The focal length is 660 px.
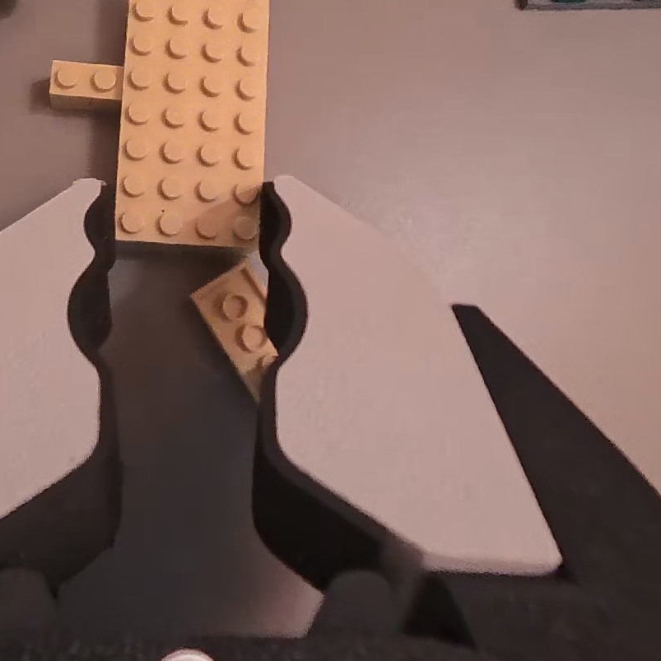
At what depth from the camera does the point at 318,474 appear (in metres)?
0.074

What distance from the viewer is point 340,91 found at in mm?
164

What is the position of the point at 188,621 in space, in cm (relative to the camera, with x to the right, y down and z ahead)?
(-3.2, 6.1, 14.9)

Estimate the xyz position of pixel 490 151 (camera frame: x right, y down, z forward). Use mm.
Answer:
(39, -47, 177)

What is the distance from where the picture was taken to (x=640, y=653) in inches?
2.65

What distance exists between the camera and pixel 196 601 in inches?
5.90

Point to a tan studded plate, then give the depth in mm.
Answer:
(193, 90), 138 mm

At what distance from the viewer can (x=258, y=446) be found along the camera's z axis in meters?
0.077

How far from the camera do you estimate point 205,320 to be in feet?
0.481

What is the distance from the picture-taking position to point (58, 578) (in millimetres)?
74

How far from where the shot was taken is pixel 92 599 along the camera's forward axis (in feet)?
0.467
